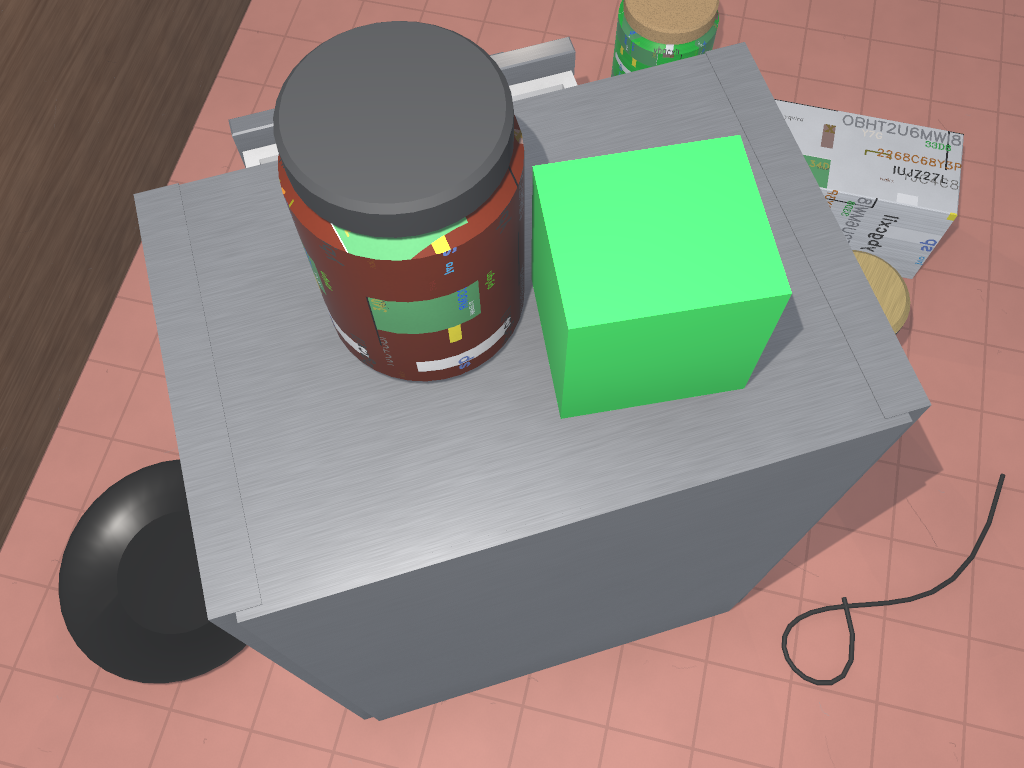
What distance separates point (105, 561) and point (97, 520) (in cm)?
2.8

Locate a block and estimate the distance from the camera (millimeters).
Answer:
[653, 274], 288 millimeters

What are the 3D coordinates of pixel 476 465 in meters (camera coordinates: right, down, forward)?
(-0.012, 0.028, 0.338)

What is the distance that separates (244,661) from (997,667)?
48.4cm

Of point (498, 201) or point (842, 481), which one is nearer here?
point (498, 201)

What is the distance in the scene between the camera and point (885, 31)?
84.7 cm

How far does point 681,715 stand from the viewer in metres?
0.625

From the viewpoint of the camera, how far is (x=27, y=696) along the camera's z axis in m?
0.634

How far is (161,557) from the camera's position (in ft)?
2.184

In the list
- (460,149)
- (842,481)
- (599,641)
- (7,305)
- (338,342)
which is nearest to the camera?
(460,149)

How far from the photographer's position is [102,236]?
3.357 feet

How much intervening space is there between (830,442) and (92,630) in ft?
1.643

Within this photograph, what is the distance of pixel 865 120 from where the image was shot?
70.2cm

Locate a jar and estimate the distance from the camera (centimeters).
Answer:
[407, 194], 25.5 centimeters

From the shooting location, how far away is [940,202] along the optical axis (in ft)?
2.208

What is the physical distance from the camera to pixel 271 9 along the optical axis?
0.866m

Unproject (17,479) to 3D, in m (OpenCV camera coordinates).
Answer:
(-0.482, 0.093, 0.966)

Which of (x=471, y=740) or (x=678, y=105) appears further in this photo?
(x=471, y=740)

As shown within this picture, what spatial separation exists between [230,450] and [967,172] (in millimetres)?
669
